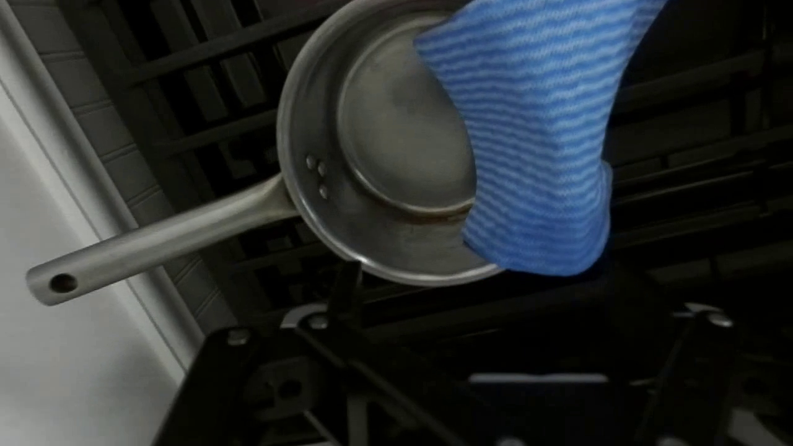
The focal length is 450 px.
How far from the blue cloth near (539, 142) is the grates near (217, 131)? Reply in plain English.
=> I'd say 21.8 cm.
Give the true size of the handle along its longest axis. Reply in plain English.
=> Maybe 14.7 cm.
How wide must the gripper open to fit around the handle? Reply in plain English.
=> 2.2 cm, roughly.
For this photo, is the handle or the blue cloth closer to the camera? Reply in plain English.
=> The closer one is the blue cloth.
